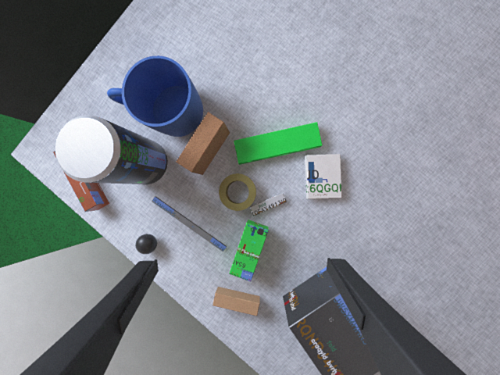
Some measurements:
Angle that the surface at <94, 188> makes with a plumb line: 1°
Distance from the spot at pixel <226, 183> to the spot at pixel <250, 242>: 3 in
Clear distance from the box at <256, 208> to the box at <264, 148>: 2 in
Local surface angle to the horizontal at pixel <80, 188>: 0°
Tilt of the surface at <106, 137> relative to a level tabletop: 1°
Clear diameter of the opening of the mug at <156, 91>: 3 in
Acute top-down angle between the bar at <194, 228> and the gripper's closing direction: 34°
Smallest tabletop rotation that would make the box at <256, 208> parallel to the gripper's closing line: 24°
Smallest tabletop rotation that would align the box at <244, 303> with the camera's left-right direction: 12°
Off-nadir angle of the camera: 3°
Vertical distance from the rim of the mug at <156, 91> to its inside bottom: 3 in
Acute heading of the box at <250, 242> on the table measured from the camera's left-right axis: 71°
